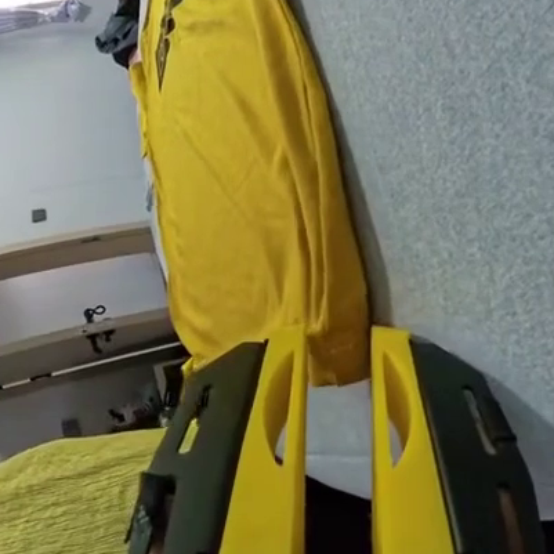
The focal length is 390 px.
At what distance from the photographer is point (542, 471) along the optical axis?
12.1cm

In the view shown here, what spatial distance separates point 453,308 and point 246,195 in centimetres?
25.8

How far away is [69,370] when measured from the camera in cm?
282.3

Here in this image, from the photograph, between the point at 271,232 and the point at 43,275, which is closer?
the point at 271,232

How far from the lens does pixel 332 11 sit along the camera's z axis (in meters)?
0.22

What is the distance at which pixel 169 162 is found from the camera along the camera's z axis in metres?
0.75

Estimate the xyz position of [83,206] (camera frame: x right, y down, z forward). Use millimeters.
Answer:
(-1729, -667, 3277)

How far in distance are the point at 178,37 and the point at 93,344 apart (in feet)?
6.15

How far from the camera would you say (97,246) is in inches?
129.02

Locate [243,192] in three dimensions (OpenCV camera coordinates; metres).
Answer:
(-0.034, -0.084, 0.385)

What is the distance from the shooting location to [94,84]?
142.25 inches

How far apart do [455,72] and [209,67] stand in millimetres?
395

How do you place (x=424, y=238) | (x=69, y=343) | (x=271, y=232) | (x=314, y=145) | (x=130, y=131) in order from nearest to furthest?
(x=424, y=238), (x=314, y=145), (x=271, y=232), (x=69, y=343), (x=130, y=131)

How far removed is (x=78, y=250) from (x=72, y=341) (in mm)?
1489

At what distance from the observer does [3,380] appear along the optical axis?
2.38 metres

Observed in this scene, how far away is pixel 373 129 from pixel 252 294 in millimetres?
228

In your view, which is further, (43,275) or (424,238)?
(43,275)

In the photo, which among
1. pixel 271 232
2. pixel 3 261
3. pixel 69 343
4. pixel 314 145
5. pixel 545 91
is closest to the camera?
pixel 545 91

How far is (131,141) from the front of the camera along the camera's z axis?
139.21 inches

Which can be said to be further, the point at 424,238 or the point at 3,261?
the point at 3,261

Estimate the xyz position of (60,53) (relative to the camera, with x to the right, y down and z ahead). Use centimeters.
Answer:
(-240.9, -249.0, 360.0)

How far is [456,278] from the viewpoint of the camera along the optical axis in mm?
162

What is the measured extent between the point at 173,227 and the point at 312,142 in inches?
23.29
